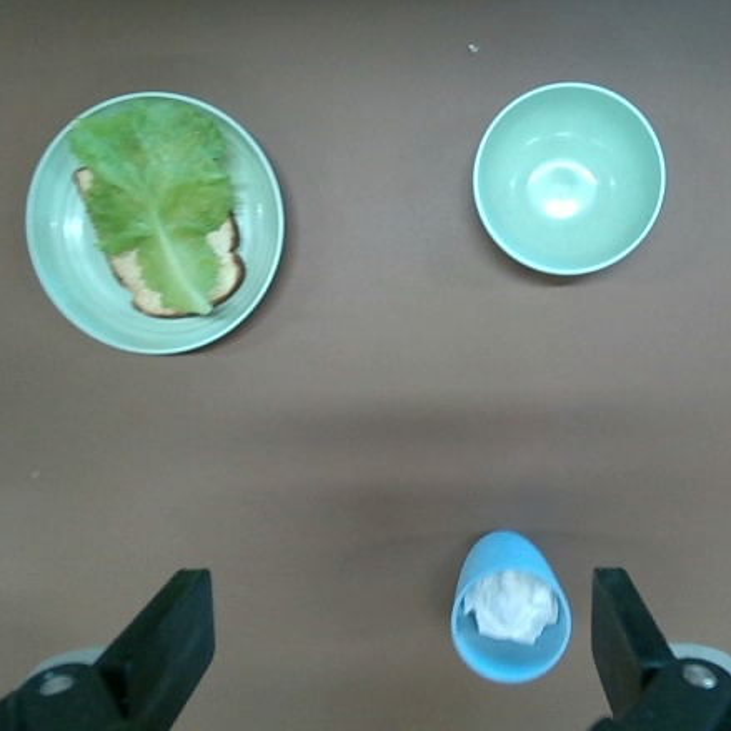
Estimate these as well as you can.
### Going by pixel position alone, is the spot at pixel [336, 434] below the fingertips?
Nope

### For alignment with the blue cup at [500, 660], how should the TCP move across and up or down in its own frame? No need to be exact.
Right 5 cm, down 18 cm

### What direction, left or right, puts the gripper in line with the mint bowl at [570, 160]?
Right

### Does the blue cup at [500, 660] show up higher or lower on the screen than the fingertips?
Lower

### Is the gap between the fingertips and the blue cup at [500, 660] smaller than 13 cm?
Nope

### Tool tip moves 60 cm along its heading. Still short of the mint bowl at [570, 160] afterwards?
Nope

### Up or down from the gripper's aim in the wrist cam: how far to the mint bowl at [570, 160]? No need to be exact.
Up 17 cm

